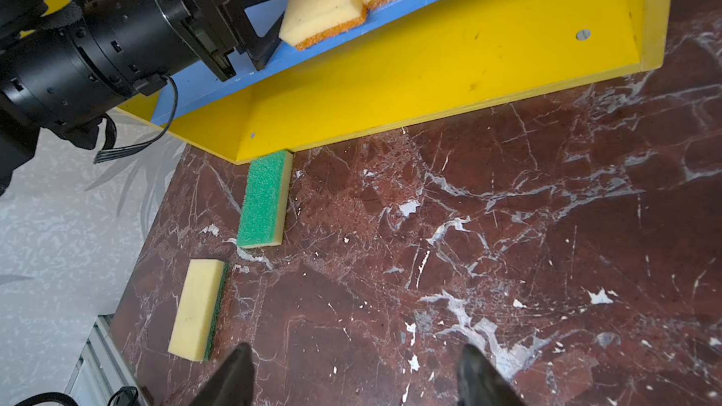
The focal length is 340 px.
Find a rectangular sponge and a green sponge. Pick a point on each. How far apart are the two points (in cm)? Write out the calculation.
Rectangular sponge: at (201, 302), depth ≈ 44.7 cm
Green sponge: at (268, 182), depth ≈ 44.7 cm
Difference across the image ≈ 17.2 cm
Depth difference = 44.7 − 44.7 = 0.0 cm
Distance = √(difference across the image² + depth difference²) = √(17.2² + 0.0²) = 17.2 cm
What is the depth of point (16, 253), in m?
0.579
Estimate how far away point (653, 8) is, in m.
0.200
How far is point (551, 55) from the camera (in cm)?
28.0
